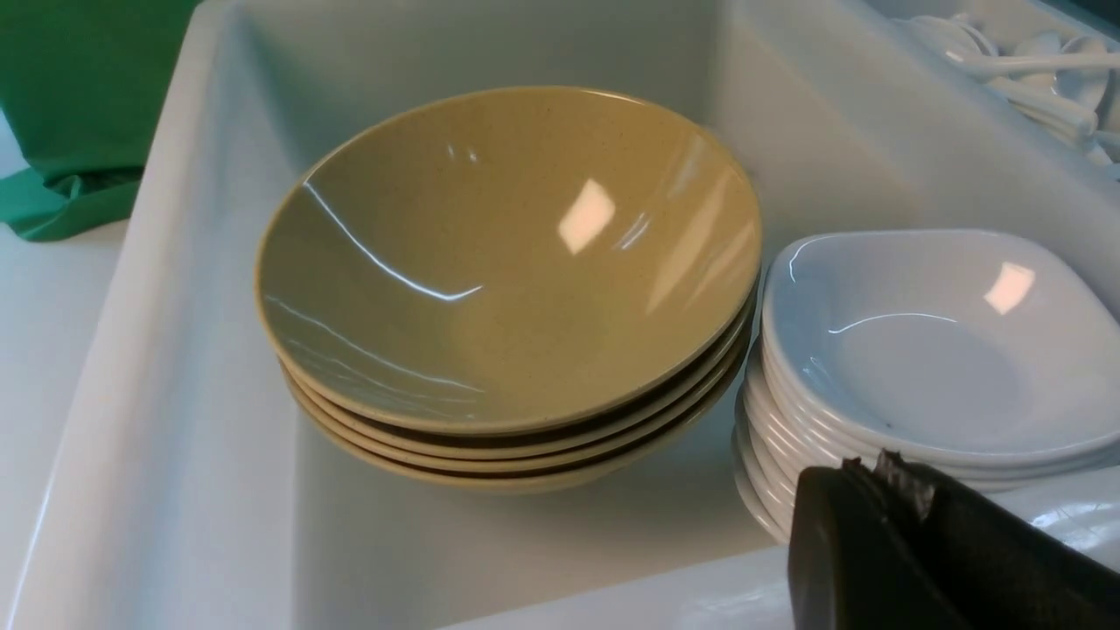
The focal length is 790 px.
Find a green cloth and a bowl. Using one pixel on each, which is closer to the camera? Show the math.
Green cloth: pixel (87, 49), depth: about 61.0 cm
Bowl: pixel (511, 248), depth: about 42.6 cm
Compare the depths: 42.6 < 61.0
Answer: bowl
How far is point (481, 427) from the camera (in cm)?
28.0
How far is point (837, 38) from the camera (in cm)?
48.2
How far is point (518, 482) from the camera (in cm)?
29.8
